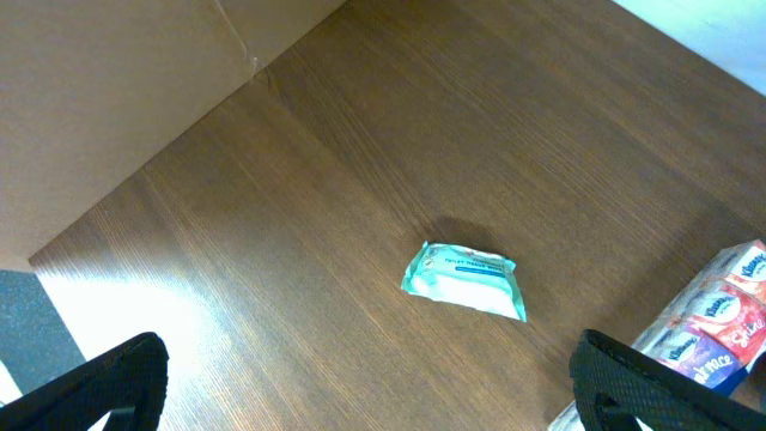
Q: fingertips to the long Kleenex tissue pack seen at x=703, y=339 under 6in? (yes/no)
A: No.
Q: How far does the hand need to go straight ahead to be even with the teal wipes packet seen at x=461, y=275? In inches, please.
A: 10.0in.
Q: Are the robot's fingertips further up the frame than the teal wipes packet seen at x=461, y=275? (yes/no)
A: No.
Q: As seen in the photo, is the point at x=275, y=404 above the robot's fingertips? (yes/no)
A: No.
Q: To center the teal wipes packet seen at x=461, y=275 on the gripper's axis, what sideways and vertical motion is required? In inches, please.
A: 3.1in to the right and 6.0in down.
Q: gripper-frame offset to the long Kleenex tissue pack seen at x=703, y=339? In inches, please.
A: 11.2in to the right, 6.9in down and 7.4in forward.
